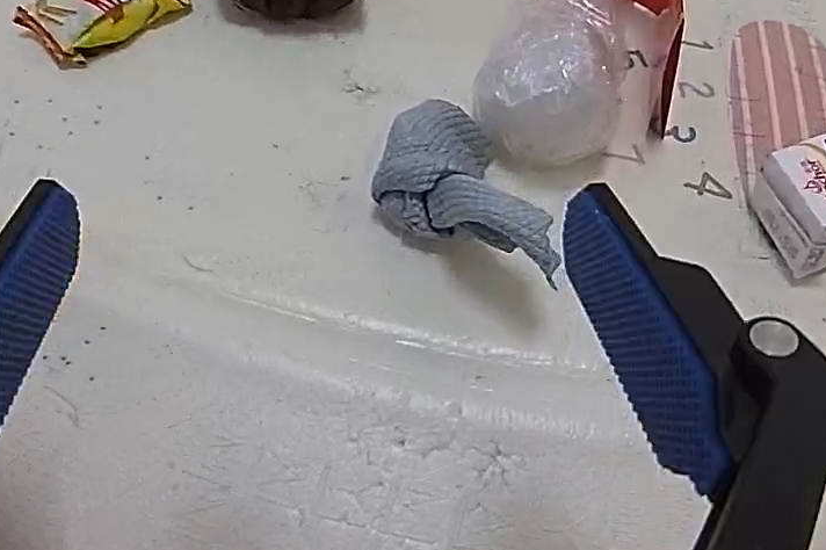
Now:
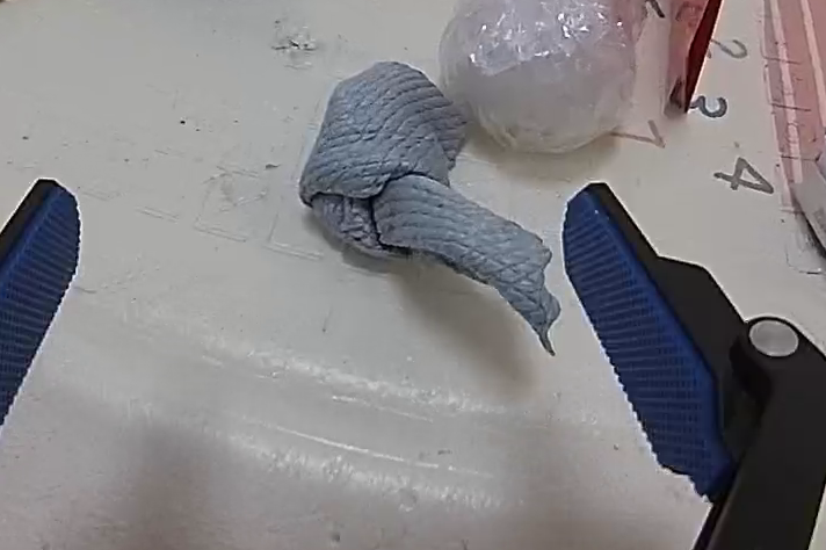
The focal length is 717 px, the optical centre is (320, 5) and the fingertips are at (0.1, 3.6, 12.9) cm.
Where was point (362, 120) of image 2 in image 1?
[418, 137]
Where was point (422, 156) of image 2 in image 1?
[462, 163]
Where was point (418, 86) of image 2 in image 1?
[457, 115]
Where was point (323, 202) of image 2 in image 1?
[389, 198]
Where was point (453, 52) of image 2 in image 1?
[482, 91]
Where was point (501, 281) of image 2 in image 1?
[524, 239]
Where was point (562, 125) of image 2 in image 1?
[563, 145]
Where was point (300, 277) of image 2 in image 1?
[370, 257]
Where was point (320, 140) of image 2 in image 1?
[387, 153]
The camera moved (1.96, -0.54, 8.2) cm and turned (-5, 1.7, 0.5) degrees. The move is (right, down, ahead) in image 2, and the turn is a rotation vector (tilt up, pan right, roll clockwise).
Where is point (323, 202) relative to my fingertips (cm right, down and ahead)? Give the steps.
Match in image 1: (389, 198)
Lens distortion: small
Corrected for the turn = (389, 198) rotated by (5, -1.7, -0.5) degrees = (368, 131)
Shift in y = 131 - 202 = -71 px
Pixels from centre = 131 - 5 = 126 px
Depth = (focal length * move down - pixels from centre * move ahead) / shift = (717 * (-0.54) - 126 * 8.2) / (-71) = (-387.18 - 1033.2) / (-71) = -1420.38 / (-71) = 20.0 cm
Right of the camera = (x - centre x) * depth / focal length = (323 - 320) * 20.0 / 717 = 0.1 cm
Down from the camera = (y - centre y) * depth / focal length = (202 - 5) * 20.0 / 717 = 5.5 cm
From the fingertips = (right, down, depth) - fingertips = (0.1, 5.5, 20.0) - (0.1, 3.6, 12.9) = (0.0, 1.9, 7.1) cm
Is that point where the fingertips would close? no
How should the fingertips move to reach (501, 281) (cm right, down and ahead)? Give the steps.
Match in image 1: (524, 239)
Lens distortion: large, but it mostly cancels out here
Corrected for the turn = (524, 239) rotated by (5, -1.7, -0.5) degrees = (498, 168)
Shift in y = 168 - 281 = -113 px
Pixels from centre = 168 - 5 = 163 px
Depth = (focal length * move down - pixels from centre * move ahead) / shift = (717 * (-0.54) - 163 * 8.2) / (-113) = (-387.18 - 1336.6) / (-113) = -1723.78 / (-113) = 15.3 cm
Right of the camera: about 4.2 cm
Down from the camera: about 6.4 cm
From the fingertips = (right, down, depth) - fingertips = (4.2, 6.4, 15.3) - (0.1, 3.6, 12.9) = (4.1, 2.8, 2.4) cm
Is that point where the fingertips would close? no
